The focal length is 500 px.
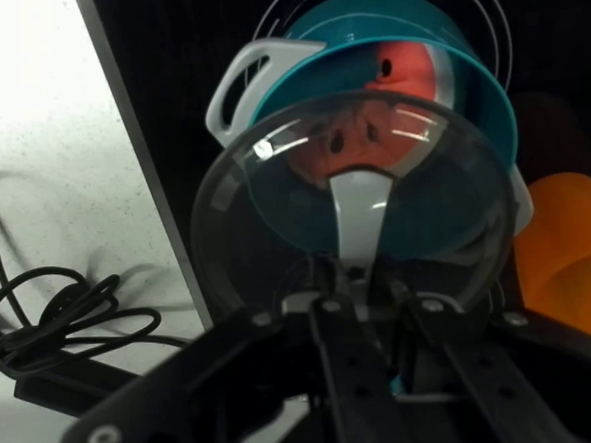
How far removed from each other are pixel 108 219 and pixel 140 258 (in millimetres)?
42

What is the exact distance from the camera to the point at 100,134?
1.011ft

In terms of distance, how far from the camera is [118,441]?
0.268 ft

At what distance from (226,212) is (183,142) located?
15.4 cm

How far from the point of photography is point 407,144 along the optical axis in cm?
15.0

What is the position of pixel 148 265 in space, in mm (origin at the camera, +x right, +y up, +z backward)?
(-116, -35, -382)

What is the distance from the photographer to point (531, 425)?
0.081m

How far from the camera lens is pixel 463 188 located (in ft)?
0.523

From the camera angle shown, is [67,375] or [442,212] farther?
[67,375]

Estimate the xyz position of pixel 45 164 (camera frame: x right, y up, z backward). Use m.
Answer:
(-0.170, 0.039, -0.326)

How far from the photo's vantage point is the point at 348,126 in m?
0.147

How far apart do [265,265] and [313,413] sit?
0.085 metres

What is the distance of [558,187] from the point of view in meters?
0.296

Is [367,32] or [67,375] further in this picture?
[67,375]

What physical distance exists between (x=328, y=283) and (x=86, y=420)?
3.08 inches

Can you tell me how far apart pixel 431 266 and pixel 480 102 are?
85 mm

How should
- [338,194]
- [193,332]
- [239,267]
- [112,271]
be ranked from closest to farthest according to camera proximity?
[338,194] → [239,267] → [112,271] → [193,332]

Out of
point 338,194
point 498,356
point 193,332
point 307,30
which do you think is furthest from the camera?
point 193,332

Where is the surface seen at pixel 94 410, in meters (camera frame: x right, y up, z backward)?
(-0.037, -0.035, -0.089)

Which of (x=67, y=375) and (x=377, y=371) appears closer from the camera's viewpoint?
(x=377, y=371)

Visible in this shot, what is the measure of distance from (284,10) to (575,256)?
18.8 cm

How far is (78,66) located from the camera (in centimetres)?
28.0

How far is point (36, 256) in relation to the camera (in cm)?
38.3
